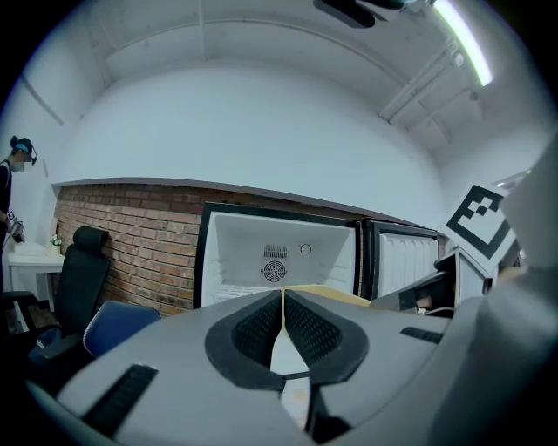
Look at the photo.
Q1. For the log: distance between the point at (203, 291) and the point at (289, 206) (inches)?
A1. ~25.7 inches

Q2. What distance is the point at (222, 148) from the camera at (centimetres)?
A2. ~64.0 centimetres

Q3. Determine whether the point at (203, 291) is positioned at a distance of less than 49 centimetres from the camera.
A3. yes

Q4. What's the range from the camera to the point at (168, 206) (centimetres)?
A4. ~64.3 centimetres

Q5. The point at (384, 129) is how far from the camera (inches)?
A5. ~43.3 inches

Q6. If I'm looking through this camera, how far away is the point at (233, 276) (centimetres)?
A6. ~46.3 centimetres

